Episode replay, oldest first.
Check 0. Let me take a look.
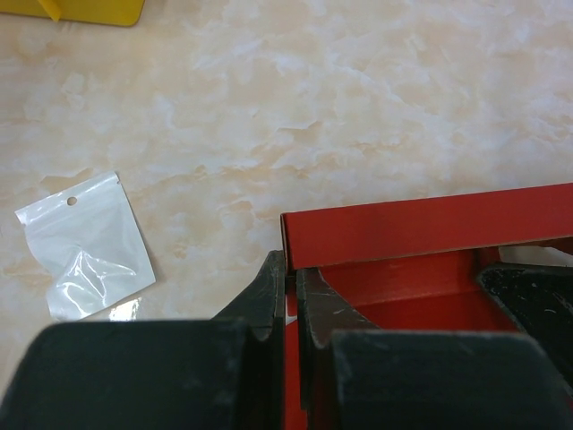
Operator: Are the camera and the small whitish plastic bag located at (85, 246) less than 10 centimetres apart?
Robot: no
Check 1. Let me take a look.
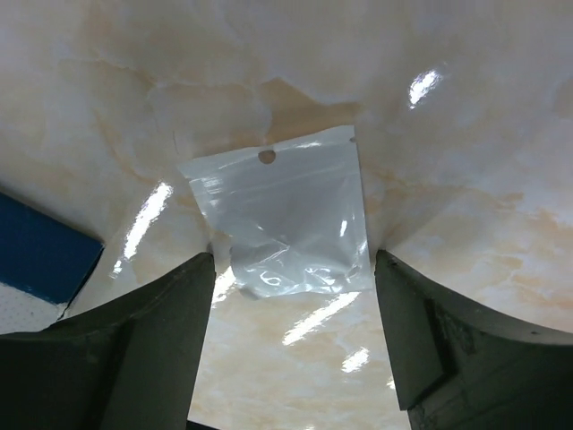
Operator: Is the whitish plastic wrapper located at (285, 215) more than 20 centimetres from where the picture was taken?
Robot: no
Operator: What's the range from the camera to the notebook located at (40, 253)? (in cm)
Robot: approximately 12.8 centimetres
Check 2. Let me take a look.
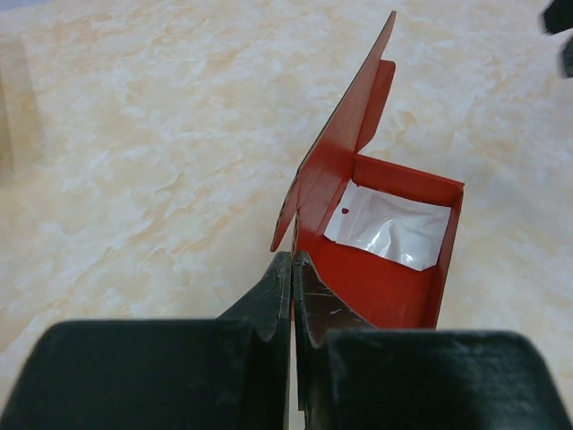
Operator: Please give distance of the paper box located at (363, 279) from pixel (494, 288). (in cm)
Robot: approximately 8.6 centimetres
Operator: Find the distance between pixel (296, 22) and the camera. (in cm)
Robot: approximately 42.2 centimetres
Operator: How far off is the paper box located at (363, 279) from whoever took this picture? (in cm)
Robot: approximately 22.7 centimetres
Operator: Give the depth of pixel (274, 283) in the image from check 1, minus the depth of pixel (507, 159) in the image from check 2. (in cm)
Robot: -13.3 centimetres
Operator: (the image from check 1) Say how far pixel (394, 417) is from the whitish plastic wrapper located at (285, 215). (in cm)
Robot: approximately 20.5 centimetres
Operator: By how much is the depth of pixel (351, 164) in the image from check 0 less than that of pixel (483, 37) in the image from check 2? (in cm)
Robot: 17.7 centimetres
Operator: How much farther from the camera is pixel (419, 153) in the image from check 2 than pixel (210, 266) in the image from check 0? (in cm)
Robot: 9.4 centimetres
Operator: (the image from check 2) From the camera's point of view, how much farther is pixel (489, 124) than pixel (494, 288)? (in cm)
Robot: approximately 8.8 centimetres
